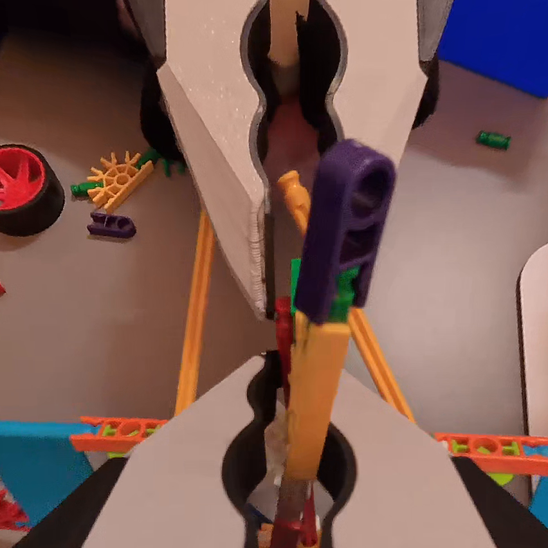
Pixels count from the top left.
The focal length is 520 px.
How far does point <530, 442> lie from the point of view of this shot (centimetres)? 13.7 cm.
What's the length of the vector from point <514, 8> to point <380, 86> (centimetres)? 20.1 cm.
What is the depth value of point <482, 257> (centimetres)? 27.8 cm.
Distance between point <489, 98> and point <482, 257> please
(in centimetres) 10.4 cm.
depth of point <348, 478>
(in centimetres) 8.6 cm.
